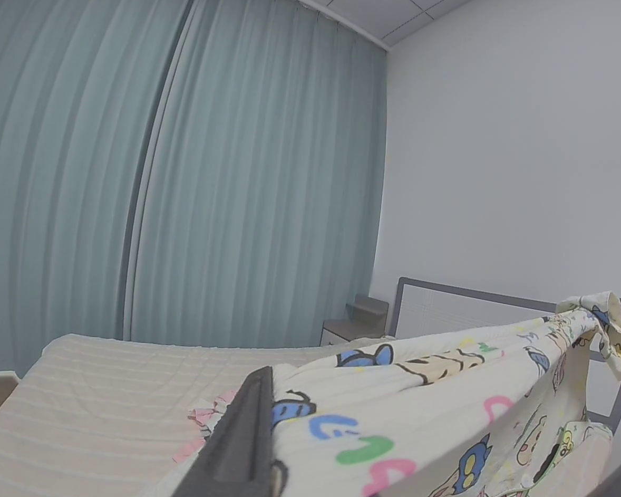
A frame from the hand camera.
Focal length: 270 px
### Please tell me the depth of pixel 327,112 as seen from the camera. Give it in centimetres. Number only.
189

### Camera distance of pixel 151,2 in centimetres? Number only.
114

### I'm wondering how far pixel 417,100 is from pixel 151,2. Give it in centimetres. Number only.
201

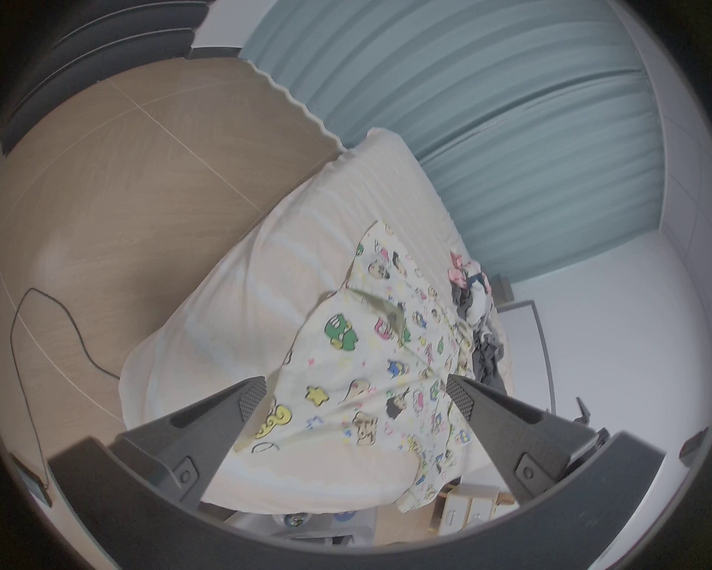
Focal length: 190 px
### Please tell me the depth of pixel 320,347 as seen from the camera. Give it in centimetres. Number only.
20

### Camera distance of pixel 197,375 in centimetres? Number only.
13

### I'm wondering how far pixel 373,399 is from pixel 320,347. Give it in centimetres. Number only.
11

